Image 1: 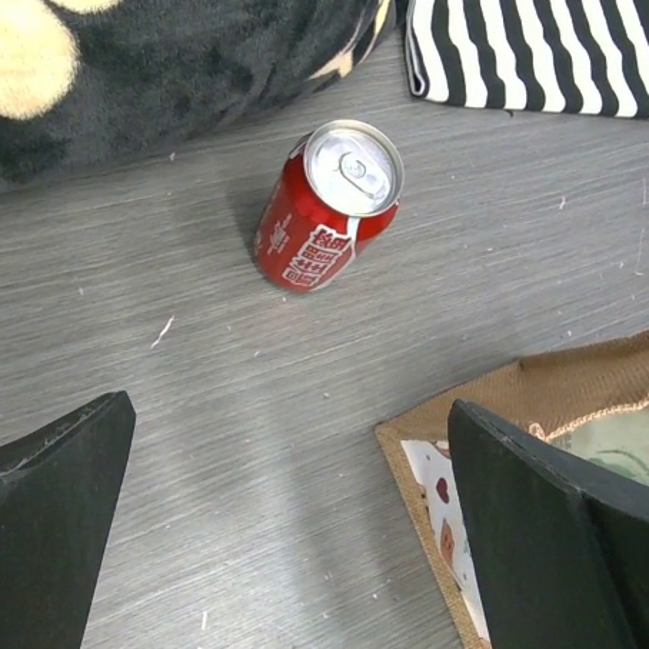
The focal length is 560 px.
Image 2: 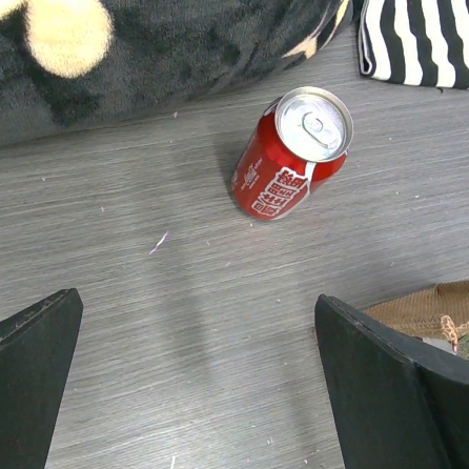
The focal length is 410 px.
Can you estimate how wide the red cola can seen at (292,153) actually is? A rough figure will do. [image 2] about 59 millimeters
